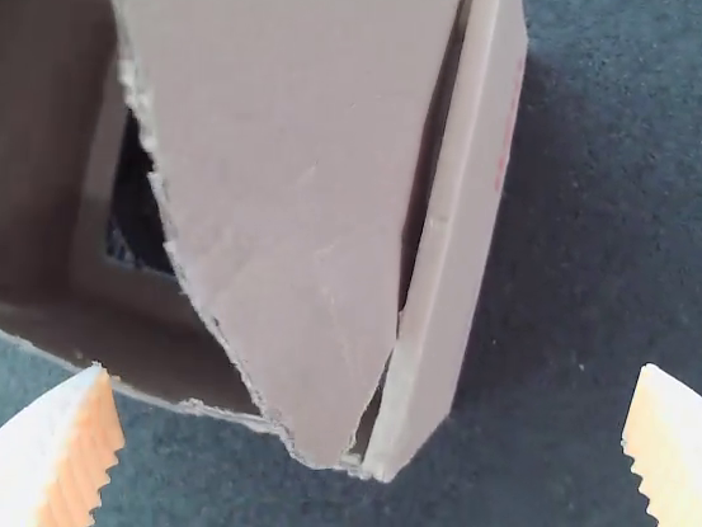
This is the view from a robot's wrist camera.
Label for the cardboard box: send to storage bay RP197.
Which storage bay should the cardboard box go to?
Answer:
RP197
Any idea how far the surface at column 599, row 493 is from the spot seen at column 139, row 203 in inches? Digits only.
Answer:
7.8
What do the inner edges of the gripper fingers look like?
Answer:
Ridged, with saw-like teeth
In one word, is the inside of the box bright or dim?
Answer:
Dim
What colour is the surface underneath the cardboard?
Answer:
Dark blue-grey
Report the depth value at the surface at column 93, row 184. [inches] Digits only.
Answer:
10.5
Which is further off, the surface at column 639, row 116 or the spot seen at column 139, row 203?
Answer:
spot seen at column 139, row 203
